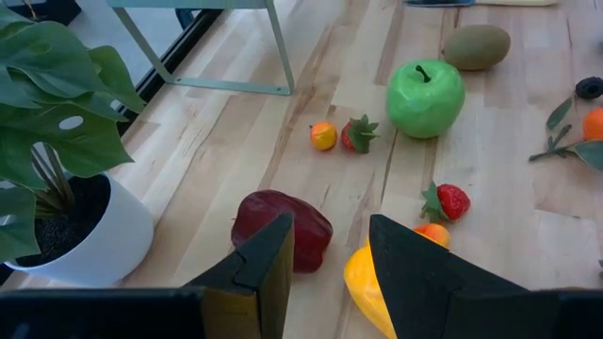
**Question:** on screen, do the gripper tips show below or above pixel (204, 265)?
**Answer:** above

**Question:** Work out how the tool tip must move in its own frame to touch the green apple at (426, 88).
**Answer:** right 0.104 m, up 0.032 m and forward 0.199 m

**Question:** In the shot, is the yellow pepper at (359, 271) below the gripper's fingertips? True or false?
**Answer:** true

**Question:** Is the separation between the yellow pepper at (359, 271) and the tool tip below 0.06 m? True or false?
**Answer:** false

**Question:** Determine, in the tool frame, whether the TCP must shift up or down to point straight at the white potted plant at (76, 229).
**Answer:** down

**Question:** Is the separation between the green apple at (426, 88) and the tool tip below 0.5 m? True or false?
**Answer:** true

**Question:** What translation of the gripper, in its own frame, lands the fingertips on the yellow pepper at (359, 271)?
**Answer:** right 0.028 m, down 0.081 m and forward 0.078 m

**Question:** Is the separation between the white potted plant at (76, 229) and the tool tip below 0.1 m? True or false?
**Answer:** false

